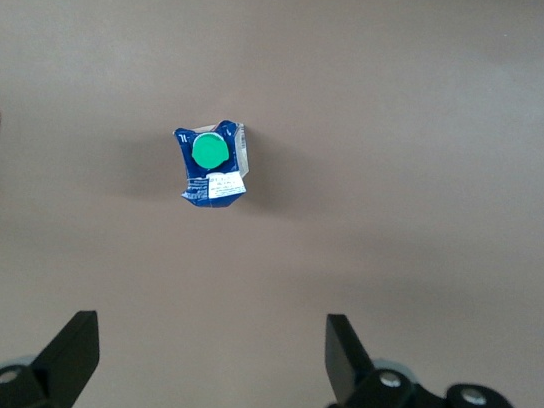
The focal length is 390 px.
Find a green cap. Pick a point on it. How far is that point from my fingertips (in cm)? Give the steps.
Where the fingertips would meet: pixel (216, 323), depth ≈ 16.4 cm
Green cap: pixel (211, 151), depth ≈ 35.4 cm
Ahead = object depth − fingertip depth = 35.4 − 16.4 = 19.0 cm
Right of the fingertips ≈ -1.7 cm
Down from the fingertips ≈ -8.8 cm
Total distance = √(ahead² + right² + down²) = √(19.0² + (-1.7)² + (-8.8)²) = 21.0 cm
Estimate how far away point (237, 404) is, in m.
0.612
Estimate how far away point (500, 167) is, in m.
0.547
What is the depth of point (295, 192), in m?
0.561
